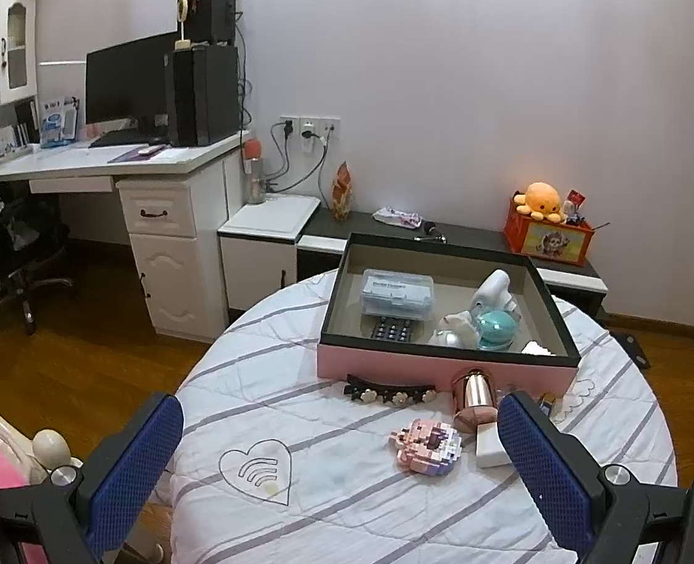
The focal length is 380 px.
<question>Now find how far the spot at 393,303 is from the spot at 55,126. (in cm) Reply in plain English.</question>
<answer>It comes to 220.1 centimeters.</answer>
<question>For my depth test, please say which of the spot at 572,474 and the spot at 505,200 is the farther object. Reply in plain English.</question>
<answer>The spot at 505,200, it's more distant.</answer>
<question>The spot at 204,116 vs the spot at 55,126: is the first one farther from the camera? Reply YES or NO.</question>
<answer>NO.</answer>
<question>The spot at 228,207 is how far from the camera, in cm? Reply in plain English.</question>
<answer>140.0 centimeters from the camera.</answer>
